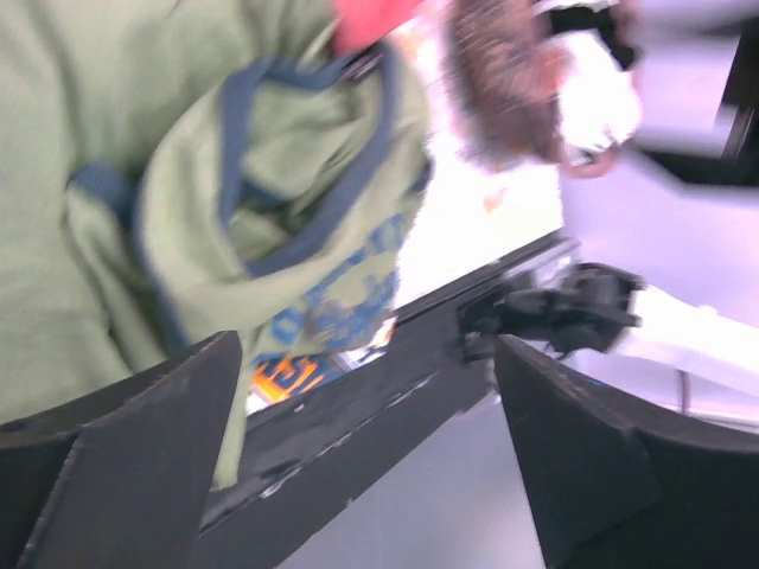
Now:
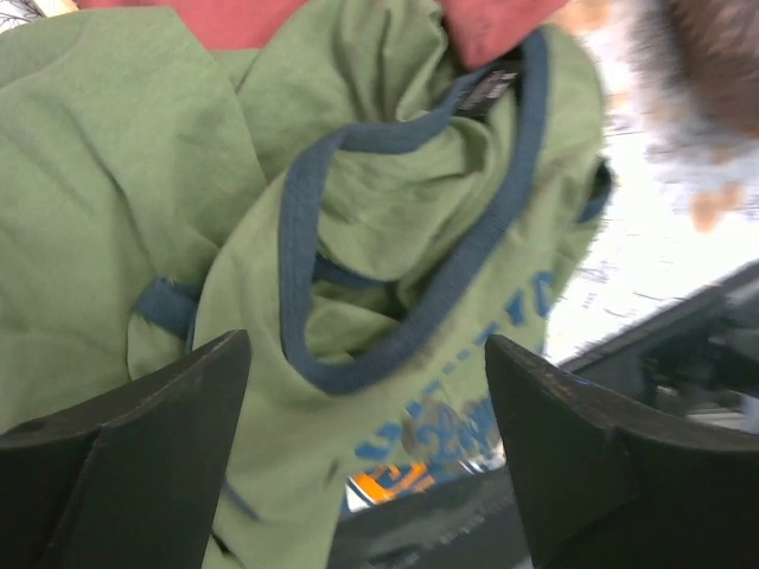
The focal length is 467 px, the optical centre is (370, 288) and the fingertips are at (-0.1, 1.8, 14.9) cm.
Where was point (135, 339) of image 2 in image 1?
[79, 209]
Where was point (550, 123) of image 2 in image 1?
[402, 100]
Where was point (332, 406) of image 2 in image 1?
[255, 286]
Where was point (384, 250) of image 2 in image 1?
[289, 169]
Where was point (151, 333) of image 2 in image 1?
[93, 207]
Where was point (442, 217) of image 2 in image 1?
[332, 150]
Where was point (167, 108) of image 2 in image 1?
[117, 13]
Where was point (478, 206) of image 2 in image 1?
[356, 148]
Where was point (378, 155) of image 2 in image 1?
[290, 91]
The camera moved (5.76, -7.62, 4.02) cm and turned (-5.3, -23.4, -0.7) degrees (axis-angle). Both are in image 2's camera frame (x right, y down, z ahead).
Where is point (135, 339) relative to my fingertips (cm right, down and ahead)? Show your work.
In image 1: (79, 209)
Lens distortion: small
With the camera's turn undone = (79, 209) rotated by (5.3, 23.4, 0.7) degrees = (298, 176)
Parallax in x = 298 - 135 = 163 px
Pixels from centre = 298 - 370 = -72 px
Depth = (focal length * move right - pixels from centre * move ahead) / parallax = (467 * 5.76 - (-72) * 4.02) / 163 = (2689.92 - (-289.44)) / 163 = 2979.36 / 163 = 18.3 cm
Right of the camera = (x - centre x) * depth / focal length = (135 - 370) * 18.3 / 467 = -9.2 cm
Down from the camera = (y - centre y) * depth / focal length = (339 - 288) * 18.3 / 467 = 2.0 cm
From the fingertips = (right, down, depth) - fingertips = (-9.2, 2.0, 18.3) - (-0.1, 1.8, 14.9) = (-9.1, 0.2, 3.4) cm
Between the fingers? no
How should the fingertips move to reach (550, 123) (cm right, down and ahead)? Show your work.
In image 1: (402, 100)
Lens distortion: small
With the camera's turn undone = (402, 100) rotated by (5.3, 23.4, 0.7) degrees = (621, 21)
Parallax in y = 21 - 123 = -102 px
Pixels from centre = 21 - 288 = -267 px
Depth = (focal length * move down - pixels from centre * move ahead) / parallax = (467 * (-7.62) - (-267) * 4.02) / (-102) = (-3558.54 - (-1073.34)) / (-102) = -2485.2 / (-102) = 24.4 cm
Right of the camera = (x - centre x) * depth / focal length = (550 - 370) * 24.4 / 467 = 9.4 cm
Down from the camera = (y - centre y) * depth / focal length = (123 - 288) * 24.4 / 467 = -8.6 cm
From the fingertips = (right, down, depth) - fingertips = (9.4, -8.6, 24.4) - (-0.1, 1.8, 14.9) = (9.5, -10.4, 9.5) cm
Between the fingers? no
